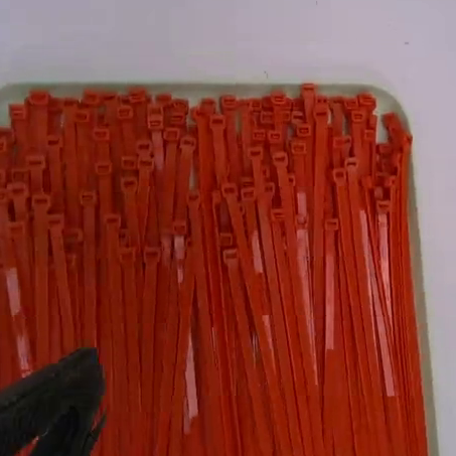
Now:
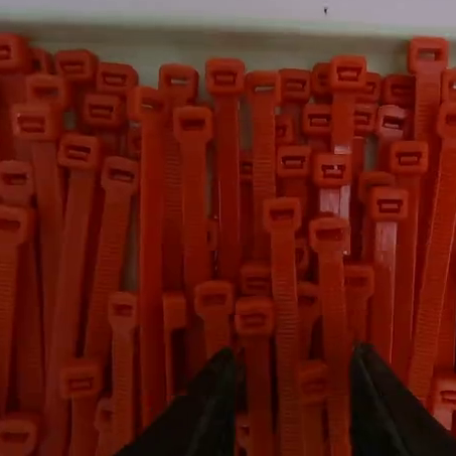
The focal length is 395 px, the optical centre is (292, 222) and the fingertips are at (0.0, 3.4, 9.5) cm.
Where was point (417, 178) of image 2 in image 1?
[308, 138]
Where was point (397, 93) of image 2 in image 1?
[297, 105]
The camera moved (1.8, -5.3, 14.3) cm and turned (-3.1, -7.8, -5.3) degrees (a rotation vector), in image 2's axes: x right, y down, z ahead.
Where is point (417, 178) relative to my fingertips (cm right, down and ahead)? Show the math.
Match in image 1: (308, 138)
Lens distortion: small
Corrected for the turn = (308, 138) rotated by (3.1, 7.8, 5.3) degrees = (372, 118)
Disparity in y = 118 - 178 = -60 px
Pixels from centre = 118 - 222 = -104 px
Depth = (focal length * move down - pixels from centre * move ahead) / disparity = (395 * (-5.3) - (-104) * 14.3) / (-60) = (-2093.5 - (-1487.2)) / (-60) = -606.3 / (-60) = 10.1 cm
Right of the camera = (x - centre x) * depth / focal length = (417 - 292) * 10.1 / 395 = 3.2 cm
Down from the camera = (y - centre y) * depth / focal length = (178 - 222) * 10.1 / 395 = -1.1 cm
From the fingertips = (right, down, depth) - fingertips = (3.2, -1.1, 10.1) - (0.0, 3.4, 9.5) = (3.2, -4.5, 0.6) cm
Between the fingers? no
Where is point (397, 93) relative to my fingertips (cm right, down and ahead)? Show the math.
Match in image 1: (297, 105)
Lens distortion: small
Corrected for the turn = (297, 105) rotated by (3.1, 7.8, 5.3) degrees = (364, 83)
Disparity in x = 364 - 397 = -33 px
Pixels from centre = 364 - 292 = 72 px
Depth = (focal length * move right - pixels from centre * move ahead) / disparity = (395 * 1.8 - 72 * 14.3) / (-33) = (711 - 1029.6) / (-33) = -318.6 / (-33) = 9.7 cm
Right of the camera = (x - centre x) * depth / focal length = (397 - 292) * 9.7 / 395 = 2.6 cm
Down from the camera = (y - centre y) * depth / focal length = (93 - 222) * 9.7 / 395 = -3.2 cm
From the fingertips = (right, down, depth) - fingertips = (2.6, -3.2, 9.7) - (0.0, 3.4, 9.5) = (2.6, -6.6, 0.2) cm
Between the fingers? no
